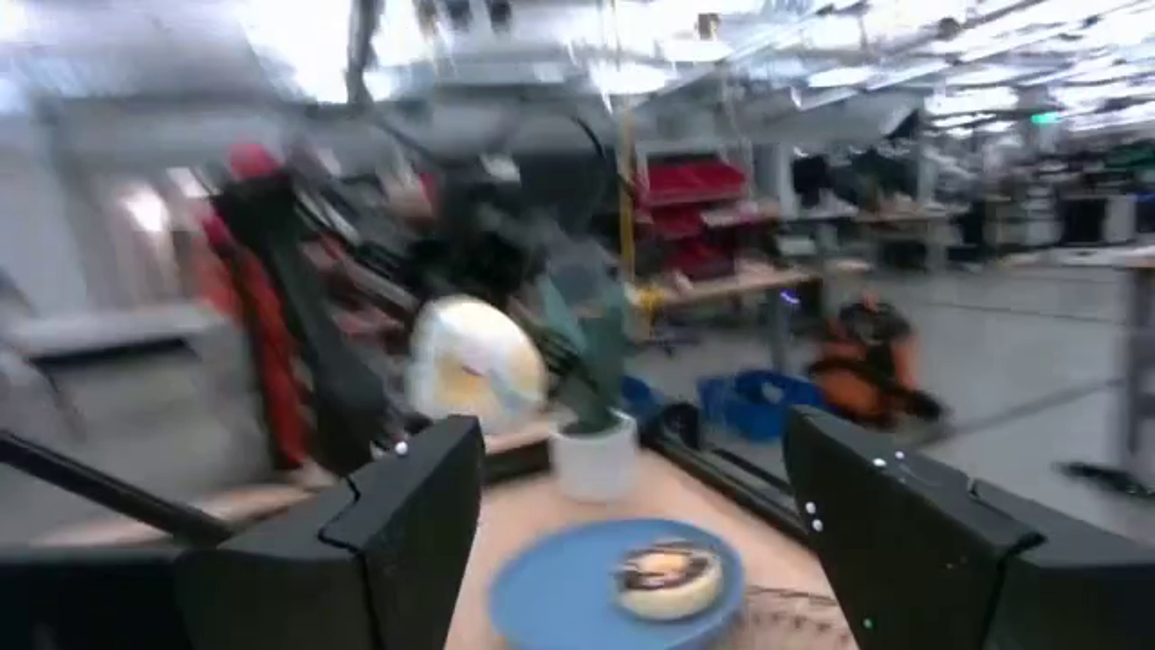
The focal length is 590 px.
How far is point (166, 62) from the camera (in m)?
4.03
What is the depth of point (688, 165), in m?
4.53
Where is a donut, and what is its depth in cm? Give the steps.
Pixel: (668, 576)
Opposite edges: (616, 580), (722, 580)
Size in the image = 722 - 616 = 106 px
Physical size ≈ 7.9 cm
Distance from the camera = focal length · physical size / size in the image = 590 · 7.9 / 106 = 44.0 cm
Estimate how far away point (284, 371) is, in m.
2.39
